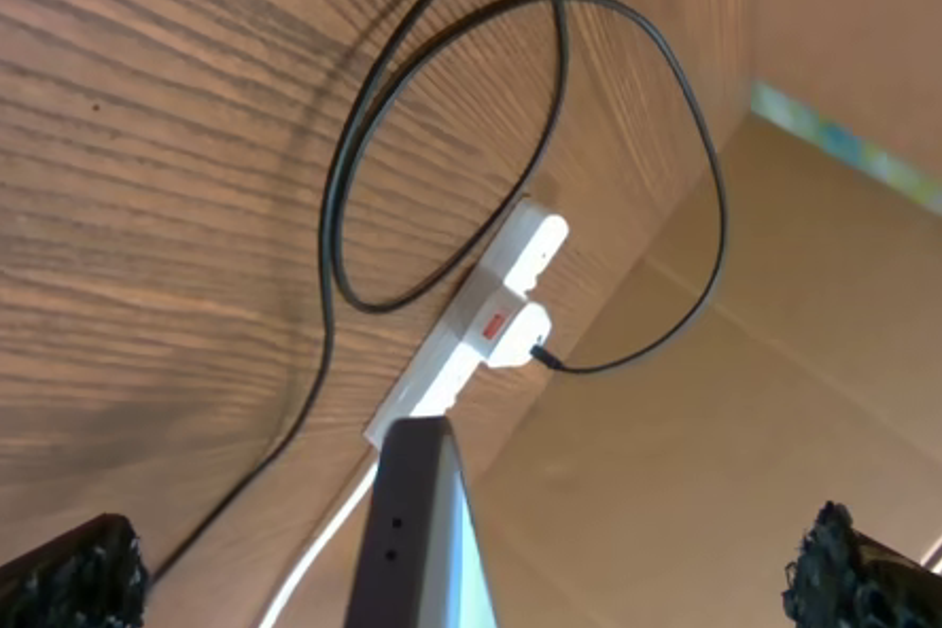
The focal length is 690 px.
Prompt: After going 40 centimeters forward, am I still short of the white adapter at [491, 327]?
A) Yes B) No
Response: B)

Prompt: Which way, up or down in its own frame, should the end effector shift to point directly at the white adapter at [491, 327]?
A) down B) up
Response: A)

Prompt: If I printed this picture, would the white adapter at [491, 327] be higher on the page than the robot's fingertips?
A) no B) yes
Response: B)

